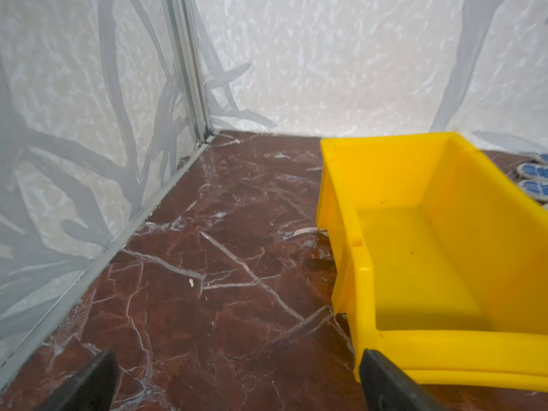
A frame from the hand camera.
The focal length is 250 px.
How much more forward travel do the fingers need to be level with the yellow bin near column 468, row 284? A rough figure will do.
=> 103 mm
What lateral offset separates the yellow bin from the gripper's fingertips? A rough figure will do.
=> 193 mm to the right
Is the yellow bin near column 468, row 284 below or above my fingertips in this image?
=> above
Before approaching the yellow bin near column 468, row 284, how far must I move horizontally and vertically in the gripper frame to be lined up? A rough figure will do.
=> 193 mm to the right / 50 mm down
